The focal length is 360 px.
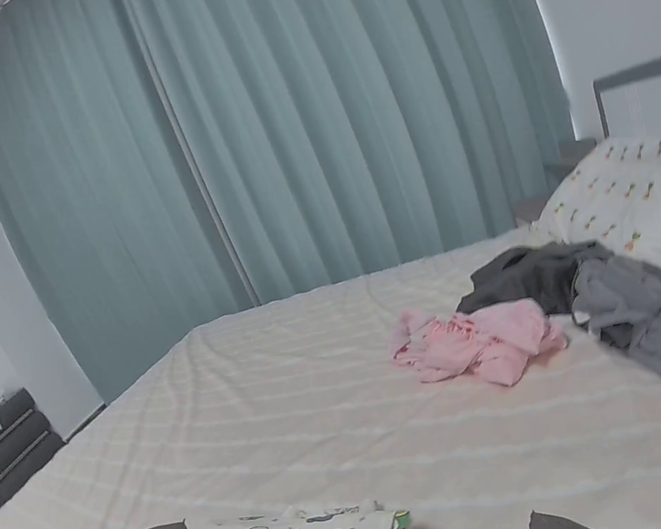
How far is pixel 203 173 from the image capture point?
1768mm

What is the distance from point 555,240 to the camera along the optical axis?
975 mm

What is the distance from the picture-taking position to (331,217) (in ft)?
5.64

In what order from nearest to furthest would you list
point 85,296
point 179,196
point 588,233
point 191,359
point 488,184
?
point 588,233
point 191,359
point 488,184
point 179,196
point 85,296

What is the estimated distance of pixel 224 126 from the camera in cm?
169.5

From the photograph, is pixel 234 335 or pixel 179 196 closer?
pixel 234 335

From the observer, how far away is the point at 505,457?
0.39m

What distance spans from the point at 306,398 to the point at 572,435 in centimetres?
51.4

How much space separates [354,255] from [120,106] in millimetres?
1453

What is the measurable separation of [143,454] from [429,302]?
0.83 m

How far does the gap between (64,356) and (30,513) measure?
197.6 cm

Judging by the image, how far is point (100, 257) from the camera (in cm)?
202.3

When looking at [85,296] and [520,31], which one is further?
[85,296]

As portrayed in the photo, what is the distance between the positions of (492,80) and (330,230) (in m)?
0.99

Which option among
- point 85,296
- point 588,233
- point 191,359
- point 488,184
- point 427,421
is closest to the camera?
point 427,421

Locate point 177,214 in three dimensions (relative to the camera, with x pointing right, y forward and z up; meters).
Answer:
(-0.792, 1.849, 0.279)

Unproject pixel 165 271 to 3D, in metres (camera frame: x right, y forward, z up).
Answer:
(-0.915, 1.954, -0.013)

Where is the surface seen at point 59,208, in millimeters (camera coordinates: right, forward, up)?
(-1662, 1995, 420)

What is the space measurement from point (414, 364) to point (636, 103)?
3.276 feet

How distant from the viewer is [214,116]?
1.69 m

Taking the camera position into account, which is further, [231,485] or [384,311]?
[384,311]

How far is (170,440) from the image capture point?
0.76m

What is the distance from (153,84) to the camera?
170.5 centimetres
